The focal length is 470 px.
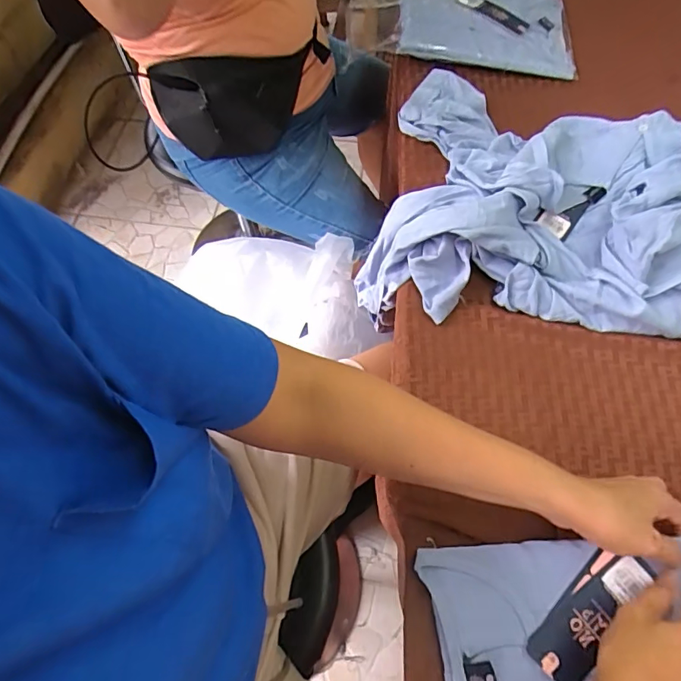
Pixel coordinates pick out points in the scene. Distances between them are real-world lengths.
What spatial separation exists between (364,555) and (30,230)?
0.98 m

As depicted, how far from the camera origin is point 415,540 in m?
0.46

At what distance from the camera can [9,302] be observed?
0.22 metres

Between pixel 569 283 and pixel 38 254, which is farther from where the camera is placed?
pixel 569 283

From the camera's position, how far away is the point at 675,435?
49.1cm

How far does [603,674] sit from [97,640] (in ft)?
1.04

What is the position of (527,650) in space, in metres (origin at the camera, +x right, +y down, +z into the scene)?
(0.154, 0.254, 0.394)

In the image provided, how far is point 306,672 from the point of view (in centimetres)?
56.7

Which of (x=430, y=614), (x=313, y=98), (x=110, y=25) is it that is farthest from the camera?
(x=313, y=98)

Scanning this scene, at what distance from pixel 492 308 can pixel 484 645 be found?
1.094ft

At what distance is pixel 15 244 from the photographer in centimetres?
22.2

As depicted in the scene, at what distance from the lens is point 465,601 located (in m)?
0.42

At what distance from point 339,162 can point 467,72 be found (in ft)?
0.89

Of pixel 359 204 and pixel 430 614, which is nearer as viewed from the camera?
pixel 430 614

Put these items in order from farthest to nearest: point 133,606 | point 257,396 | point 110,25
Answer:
point 110,25 > point 257,396 > point 133,606

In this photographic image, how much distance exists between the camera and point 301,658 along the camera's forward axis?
0.57 metres

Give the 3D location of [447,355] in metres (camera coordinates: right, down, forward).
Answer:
(0.123, 0.017, 0.543)

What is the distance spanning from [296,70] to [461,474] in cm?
68.2

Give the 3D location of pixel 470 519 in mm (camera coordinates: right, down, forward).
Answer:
(123, 169, 452)

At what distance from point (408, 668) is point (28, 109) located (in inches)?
72.81

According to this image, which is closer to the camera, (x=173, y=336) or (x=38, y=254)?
(x=38, y=254)

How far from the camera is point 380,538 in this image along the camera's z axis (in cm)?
104.2

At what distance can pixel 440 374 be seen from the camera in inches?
21.10
